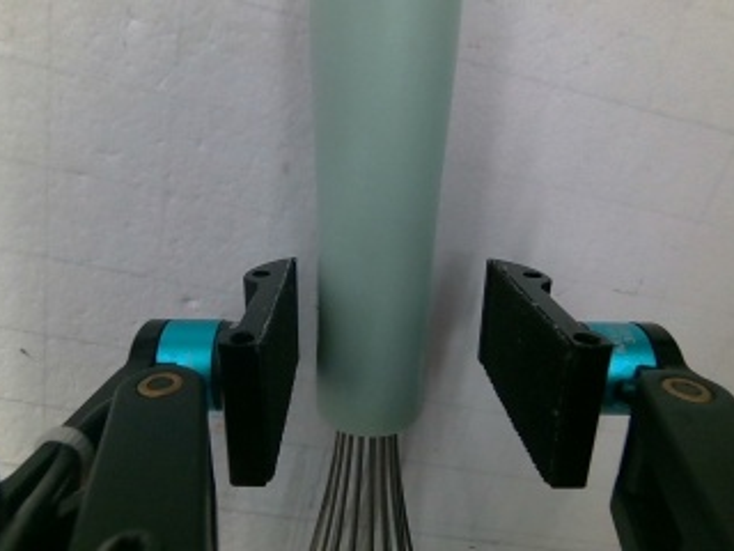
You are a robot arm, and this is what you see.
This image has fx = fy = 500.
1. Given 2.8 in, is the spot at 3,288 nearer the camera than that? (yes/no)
No.
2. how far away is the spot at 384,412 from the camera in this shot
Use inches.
The camera is 3.5 in from the spot at 384,412.
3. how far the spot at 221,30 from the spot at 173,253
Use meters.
0.046 m or so.
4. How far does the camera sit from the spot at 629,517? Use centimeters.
About 6.9 cm from the camera.
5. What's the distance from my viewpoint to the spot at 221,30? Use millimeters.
The spot at 221,30 sits about 93 mm away.
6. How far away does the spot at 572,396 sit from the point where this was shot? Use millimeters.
Approximately 71 mm.
